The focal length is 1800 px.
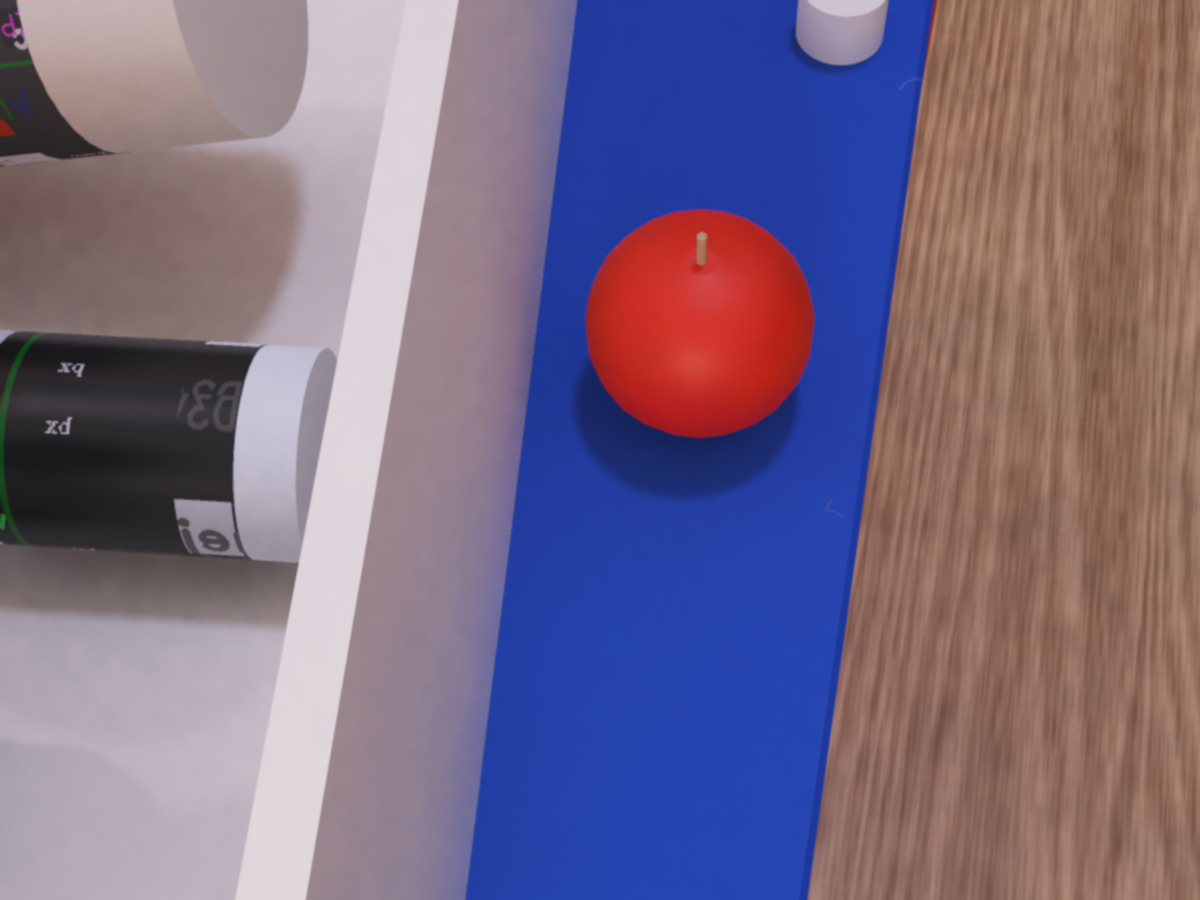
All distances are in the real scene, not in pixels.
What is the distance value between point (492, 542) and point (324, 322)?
0.342ft

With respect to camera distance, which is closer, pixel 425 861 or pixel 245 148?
pixel 425 861

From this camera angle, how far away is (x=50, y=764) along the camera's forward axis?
44.2 centimetres

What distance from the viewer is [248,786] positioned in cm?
43.8

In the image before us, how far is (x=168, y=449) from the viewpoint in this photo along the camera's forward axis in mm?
428

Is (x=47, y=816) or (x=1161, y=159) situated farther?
(x=1161, y=159)

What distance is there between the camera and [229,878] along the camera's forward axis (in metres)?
0.426

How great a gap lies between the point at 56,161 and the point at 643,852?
0.902 feet

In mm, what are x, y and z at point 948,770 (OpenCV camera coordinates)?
(211, 194, 1090)

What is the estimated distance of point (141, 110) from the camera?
435mm

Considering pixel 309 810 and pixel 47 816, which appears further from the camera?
pixel 47 816

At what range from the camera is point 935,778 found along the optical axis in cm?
108.8

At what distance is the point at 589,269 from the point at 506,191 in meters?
0.094

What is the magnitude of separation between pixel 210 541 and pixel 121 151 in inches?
4.12

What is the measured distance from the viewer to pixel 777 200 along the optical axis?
20.78 inches

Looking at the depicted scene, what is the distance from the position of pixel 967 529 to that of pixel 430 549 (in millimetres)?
873

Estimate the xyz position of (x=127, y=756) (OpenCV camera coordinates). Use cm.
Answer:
(-11.6, 7.5, 44.3)

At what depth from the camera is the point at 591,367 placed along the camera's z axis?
50.0 cm

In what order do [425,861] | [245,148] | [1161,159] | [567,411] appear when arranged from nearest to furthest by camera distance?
[425,861], [567,411], [245,148], [1161,159]

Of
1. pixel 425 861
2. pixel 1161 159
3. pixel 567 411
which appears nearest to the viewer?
pixel 425 861

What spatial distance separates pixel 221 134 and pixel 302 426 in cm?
7.7

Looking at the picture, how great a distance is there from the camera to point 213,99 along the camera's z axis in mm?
430

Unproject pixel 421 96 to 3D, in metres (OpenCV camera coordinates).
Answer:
(-0.033, -0.064, 0.328)
